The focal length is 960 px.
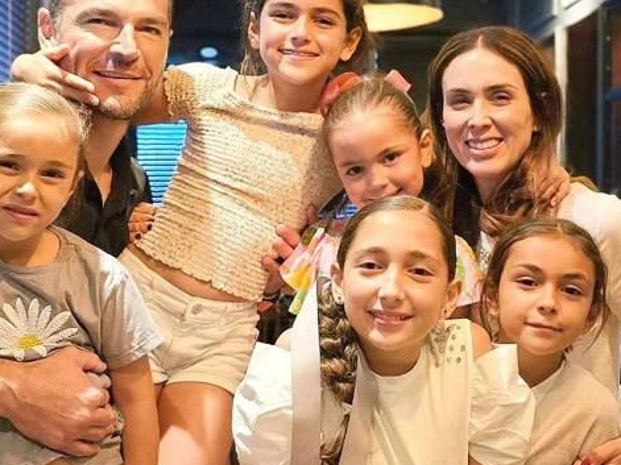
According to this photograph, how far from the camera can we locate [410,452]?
1609 mm

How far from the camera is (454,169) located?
2.07 metres

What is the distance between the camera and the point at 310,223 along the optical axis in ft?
7.06

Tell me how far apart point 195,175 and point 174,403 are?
52cm

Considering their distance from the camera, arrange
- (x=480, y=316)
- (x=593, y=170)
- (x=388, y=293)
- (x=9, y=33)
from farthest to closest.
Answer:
1. (x=593, y=170)
2. (x=9, y=33)
3. (x=480, y=316)
4. (x=388, y=293)

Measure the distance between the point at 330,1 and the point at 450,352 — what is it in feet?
2.82

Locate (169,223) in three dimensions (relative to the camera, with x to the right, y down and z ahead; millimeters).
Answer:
(-314, -21, 2134)

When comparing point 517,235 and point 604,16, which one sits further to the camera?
point 604,16

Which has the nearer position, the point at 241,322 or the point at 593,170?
the point at 241,322

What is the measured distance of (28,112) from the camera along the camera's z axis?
1.52 meters

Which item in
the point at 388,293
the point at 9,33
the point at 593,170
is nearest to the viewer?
the point at 388,293

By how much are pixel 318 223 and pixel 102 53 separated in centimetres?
59

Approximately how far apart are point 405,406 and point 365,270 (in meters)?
0.24

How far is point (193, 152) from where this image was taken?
217 cm

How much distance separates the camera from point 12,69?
1869 millimetres

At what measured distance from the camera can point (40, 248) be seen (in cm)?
159

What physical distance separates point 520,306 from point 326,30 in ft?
2.51

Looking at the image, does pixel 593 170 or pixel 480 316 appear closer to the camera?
pixel 480 316

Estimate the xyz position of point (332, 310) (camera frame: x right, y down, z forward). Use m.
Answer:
(0.04, 0.14, 1.68)

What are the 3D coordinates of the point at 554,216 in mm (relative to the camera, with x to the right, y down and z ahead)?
(477, -31, 1885)

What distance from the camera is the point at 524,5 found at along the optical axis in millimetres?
7144

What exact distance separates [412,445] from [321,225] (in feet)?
2.01

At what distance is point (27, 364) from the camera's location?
1.56m
